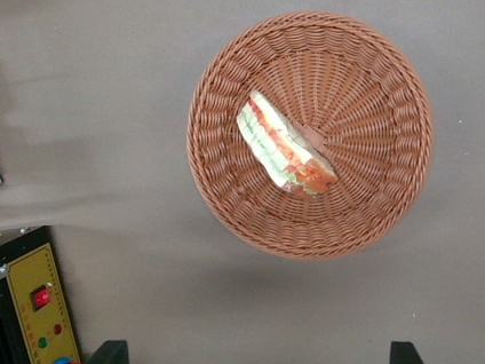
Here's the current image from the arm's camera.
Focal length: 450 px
Would a gripper nudging the basket seen at 373,188 straight to the image's closest side edge push it left or right?
A) left
B) right
=> B
Relative to the basket seen at 373,188, is steering to the left a move toward or away from it?
A) away from
B) toward
=> A
